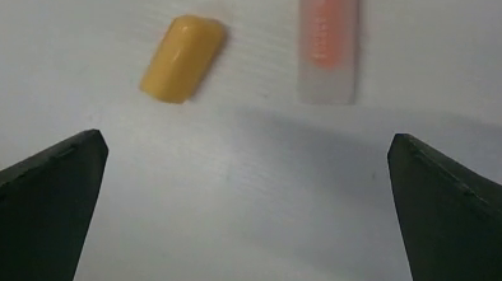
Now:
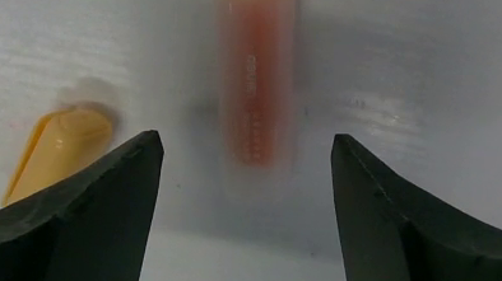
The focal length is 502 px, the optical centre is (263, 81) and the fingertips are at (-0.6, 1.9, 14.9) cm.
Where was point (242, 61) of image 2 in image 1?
out of view
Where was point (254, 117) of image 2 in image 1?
[322, 21]
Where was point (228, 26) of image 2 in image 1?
out of view
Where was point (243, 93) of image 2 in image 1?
[314, 0]
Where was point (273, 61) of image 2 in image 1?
out of view
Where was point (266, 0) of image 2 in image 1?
out of view
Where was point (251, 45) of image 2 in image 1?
out of view
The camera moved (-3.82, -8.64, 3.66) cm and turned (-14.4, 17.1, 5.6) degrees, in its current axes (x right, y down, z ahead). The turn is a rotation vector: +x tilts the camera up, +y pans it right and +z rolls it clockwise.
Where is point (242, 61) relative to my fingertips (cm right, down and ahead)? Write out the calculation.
Same point in image 1: out of view, so can't triangulate
Depth by eye ≈ 14.9 cm
Right of the camera = (x − centre x) × depth ÷ focal length = (242 − 263) × 14.9 ÷ 502 = -0.6 cm
Down from the camera = (y − centre y) × depth ÷ focal length = (61 − 81) × 14.9 ÷ 502 = -0.6 cm
Offset = (right, down, depth) − fingertips = (-0.6, -0.6, 14.9) − (-0.6, 1.9, 14.9) = (0.0, -2.5, 0.0) cm
Would the fingertips close on that exact spot? no
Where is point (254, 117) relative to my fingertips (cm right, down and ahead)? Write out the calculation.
Same point in image 1: (322, 21)
Lens distortion: small
Without the rotation = (322, 21) rotated by (14.4, -17.1, -5.6) degrees = (156, -115)
Shift in y = -115 − 117 = -232 px
Pixels from centre = -115 − 81 = -196 px
Depth = (focal length × move down − pixels from centre × move ahead) ÷ shift = (502 × (-8.64) − (-196) × 3.66) ÷ (-232) = (-4337.28 − (-717.36)) ÷ (-232) = -3619.92 ÷ (-232) = 15.6 cm
Right of the camera = (x − centre x) × depth ÷ focal length = (254 − 263) × 15.6 ÷ 502 = -0.3 cm
Down from the camera = (y − centre y) × depth ÷ focal length = (117 − 81) × 15.6 ÷ 502 = 1.1 cm
Offset = (right, down, depth) − fingertips = (-0.3, 1.1, 15.6) − (-0.6, 1.9, 14.9) = (0.3, -0.8, 0.7) cm
Would the fingertips close on that exact spot? maybe
